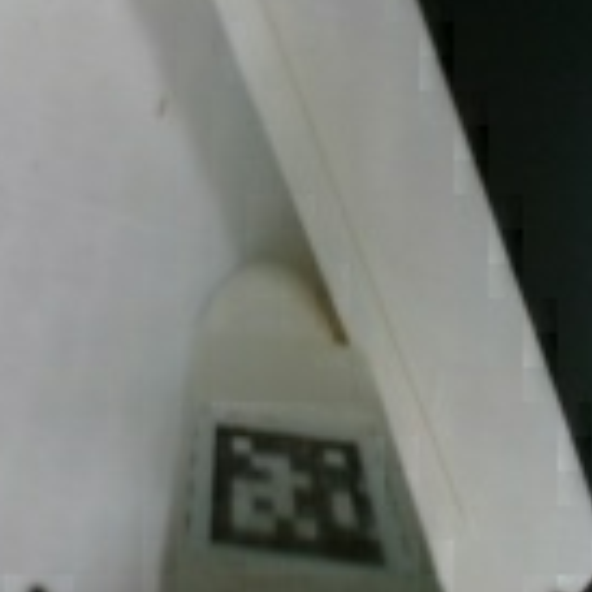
I want to know how far the leg @ (291, 507) is from the camera. Reply in plain English. That's 80 mm.
How far back from the lens is pixel (416, 373)? Reply in plain English. Somewhere near 121 mm.
depth from camera for pixel (537, 369)
Reply in plain English. I'd say 123 mm.
what depth is pixel (71, 460) at
Reply in plain English. 144 mm from the camera.
how far between the leg @ (291, 507) and pixel (71, 460)
Reply in plain English. They're about 80 mm apart.
Where along the depth axis is pixel (10, 118), counting from the camera? Reply in plain English. It's roughly 133 mm from the lens.
